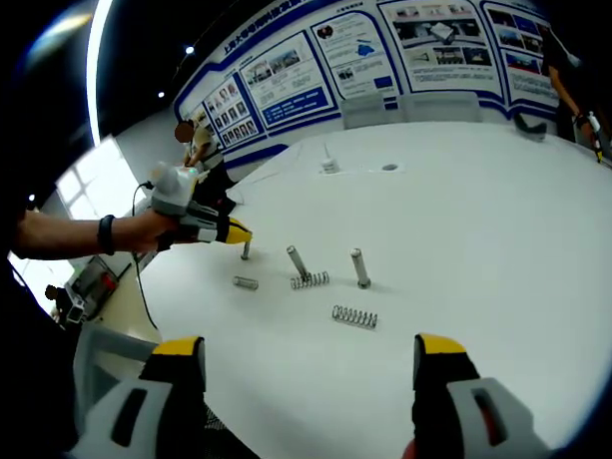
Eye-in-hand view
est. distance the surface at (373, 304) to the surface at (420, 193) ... 25.4 centimetres.
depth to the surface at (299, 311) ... 25.2 centimetres.
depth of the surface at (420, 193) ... 35.8 centimetres.
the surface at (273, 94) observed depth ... 230.7 centimetres.
